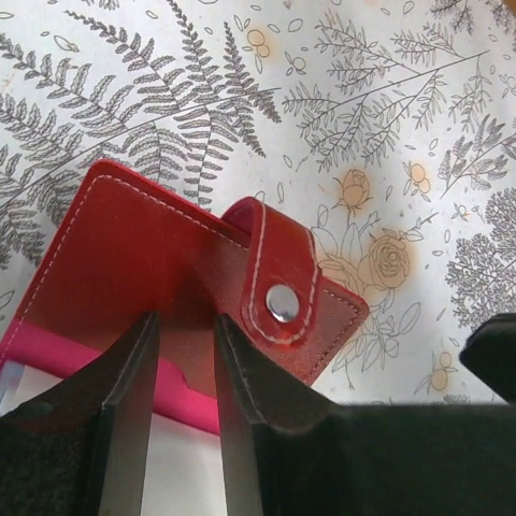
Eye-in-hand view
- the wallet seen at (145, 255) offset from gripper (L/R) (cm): left by 1.2
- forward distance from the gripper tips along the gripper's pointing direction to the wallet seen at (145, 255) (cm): 0.8
